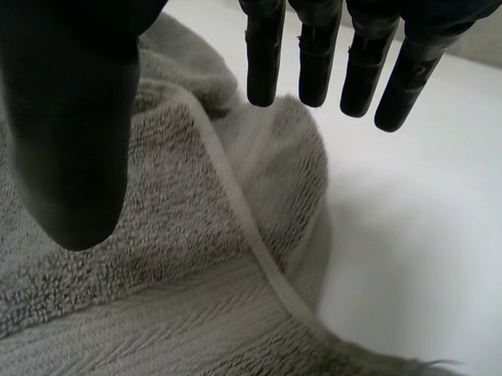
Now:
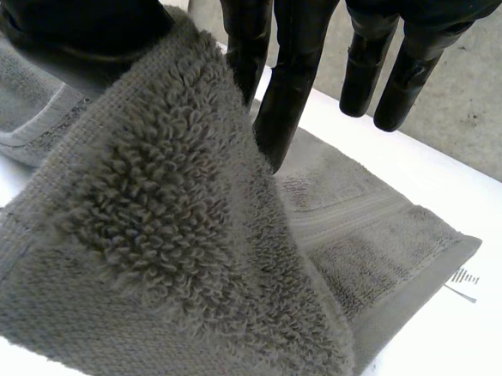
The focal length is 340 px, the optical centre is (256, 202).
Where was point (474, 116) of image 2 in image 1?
out of view
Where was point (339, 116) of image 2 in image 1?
hidden
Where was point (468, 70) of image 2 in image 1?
out of view
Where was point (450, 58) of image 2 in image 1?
out of view
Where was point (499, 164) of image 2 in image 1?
out of view
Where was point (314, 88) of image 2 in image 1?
hidden
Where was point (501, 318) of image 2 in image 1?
out of view
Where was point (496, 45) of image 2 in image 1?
out of view
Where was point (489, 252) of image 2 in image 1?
out of view
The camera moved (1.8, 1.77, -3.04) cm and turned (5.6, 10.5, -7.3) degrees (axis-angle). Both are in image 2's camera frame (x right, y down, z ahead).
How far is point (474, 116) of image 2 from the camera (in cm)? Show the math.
In image 1: out of view, so can't triangulate
Estimated depth: about 58.2 cm
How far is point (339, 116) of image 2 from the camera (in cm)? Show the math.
In image 1: hidden, so can't triangulate
Estimated depth: about 63.9 cm
